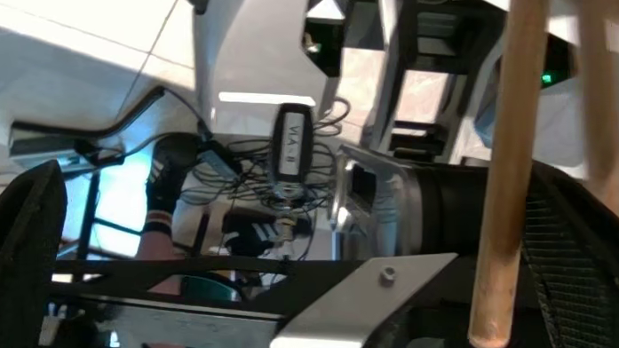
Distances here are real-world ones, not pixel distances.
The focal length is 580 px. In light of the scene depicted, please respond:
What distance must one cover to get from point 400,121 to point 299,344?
0.45 m

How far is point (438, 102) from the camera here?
71.1 cm

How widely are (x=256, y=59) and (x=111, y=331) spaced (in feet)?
1.35

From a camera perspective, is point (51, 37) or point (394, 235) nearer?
point (394, 235)

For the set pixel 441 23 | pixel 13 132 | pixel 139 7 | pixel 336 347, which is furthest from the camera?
pixel 13 132

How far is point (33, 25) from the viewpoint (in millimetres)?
1026

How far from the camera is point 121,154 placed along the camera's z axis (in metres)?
1.43

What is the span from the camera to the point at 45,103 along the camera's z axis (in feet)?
4.15

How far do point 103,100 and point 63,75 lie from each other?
105mm

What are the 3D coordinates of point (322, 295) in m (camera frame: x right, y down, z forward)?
(0.006, 0.071, 0.337)

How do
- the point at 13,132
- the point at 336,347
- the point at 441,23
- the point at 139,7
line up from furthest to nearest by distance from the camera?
the point at 13,132
the point at 139,7
the point at 441,23
the point at 336,347

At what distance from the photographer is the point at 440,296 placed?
0.35 metres

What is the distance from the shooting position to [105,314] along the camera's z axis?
32.7 centimetres

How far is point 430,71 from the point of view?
674 millimetres

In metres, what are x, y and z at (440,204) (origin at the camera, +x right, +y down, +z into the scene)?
(0.091, 0.023, 0.420)

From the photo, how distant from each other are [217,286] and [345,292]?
76 mm

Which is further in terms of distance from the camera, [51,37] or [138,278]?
[51,37]

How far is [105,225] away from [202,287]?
1.44m

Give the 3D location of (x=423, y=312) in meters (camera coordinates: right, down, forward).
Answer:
(0.064, 0.081, 0.338)

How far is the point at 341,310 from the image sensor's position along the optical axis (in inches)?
13.10

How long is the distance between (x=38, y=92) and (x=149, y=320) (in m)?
1.06

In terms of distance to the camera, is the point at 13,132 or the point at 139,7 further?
the point at 13,132

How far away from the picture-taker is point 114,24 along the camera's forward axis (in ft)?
3.36
